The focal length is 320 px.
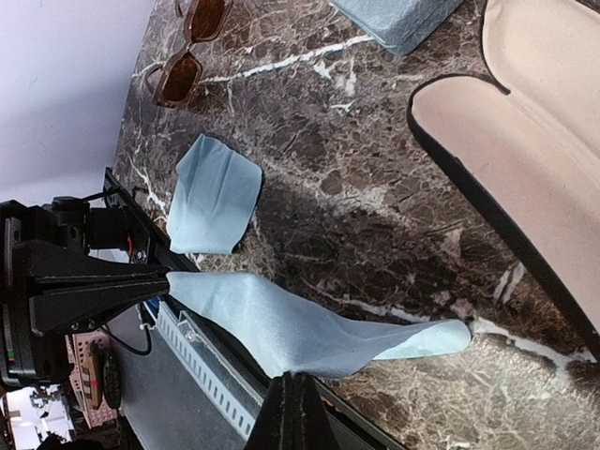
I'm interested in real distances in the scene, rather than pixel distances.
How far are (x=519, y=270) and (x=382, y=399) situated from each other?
0.113 metres

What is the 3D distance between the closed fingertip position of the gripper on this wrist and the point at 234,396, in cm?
21.6

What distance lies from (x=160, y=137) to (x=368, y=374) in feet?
1.190

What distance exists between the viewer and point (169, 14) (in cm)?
40.5

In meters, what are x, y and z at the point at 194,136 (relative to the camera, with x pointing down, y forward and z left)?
(-0.095, 0.322, 0.103)

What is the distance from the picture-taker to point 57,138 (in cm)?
48.4

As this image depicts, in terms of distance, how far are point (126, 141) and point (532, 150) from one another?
21.82 inches

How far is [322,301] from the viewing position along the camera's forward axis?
8.19 inches

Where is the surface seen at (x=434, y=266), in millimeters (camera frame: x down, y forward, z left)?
(22, 157, -75)

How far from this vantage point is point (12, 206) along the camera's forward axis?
5.19 inches

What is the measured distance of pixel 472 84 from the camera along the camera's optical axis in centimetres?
12.4

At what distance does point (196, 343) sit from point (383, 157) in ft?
0.864

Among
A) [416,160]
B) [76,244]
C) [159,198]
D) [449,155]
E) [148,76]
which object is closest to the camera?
[449,155]

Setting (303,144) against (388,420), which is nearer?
(388,420)

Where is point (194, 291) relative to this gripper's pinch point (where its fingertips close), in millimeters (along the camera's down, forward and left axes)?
(-20, 56, 47)

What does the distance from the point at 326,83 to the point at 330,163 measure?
0.057 meters

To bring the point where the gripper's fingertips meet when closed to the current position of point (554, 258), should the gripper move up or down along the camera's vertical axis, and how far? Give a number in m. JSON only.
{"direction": "up", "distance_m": 0.041}

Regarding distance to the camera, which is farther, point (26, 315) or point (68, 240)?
point (68, 240)

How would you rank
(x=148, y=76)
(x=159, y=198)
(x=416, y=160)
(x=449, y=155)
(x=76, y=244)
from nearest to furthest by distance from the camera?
1. (x=449, y=155)
2. (x=416, y=160)
3. (x=76, y=244)
4. (x=159, y=198)
5. (x=148, y=76)

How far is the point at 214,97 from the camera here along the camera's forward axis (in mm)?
298

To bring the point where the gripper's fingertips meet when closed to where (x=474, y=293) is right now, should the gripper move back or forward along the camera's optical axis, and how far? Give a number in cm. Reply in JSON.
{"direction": "forward", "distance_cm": 4.8}

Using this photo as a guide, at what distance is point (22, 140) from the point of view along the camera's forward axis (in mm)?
440

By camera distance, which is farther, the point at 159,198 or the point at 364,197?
the point at 159,198

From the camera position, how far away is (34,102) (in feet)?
1.395

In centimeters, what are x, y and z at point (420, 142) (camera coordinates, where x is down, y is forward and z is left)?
(-3.2, 11.5, -5.0)

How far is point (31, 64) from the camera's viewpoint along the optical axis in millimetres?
390
